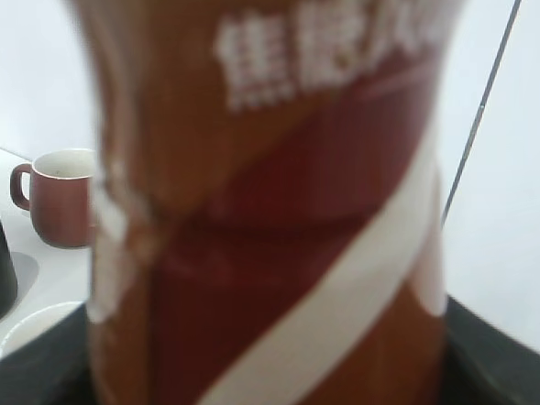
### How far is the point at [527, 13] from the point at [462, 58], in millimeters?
51 millimeters

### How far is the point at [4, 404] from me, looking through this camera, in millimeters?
61 millimeters

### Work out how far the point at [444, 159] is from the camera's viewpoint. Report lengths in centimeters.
40.0 centimeters

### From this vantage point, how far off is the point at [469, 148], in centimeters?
38.5 centimeters

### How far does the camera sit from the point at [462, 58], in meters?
0.352 meters

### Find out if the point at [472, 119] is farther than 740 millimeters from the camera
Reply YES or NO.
NO

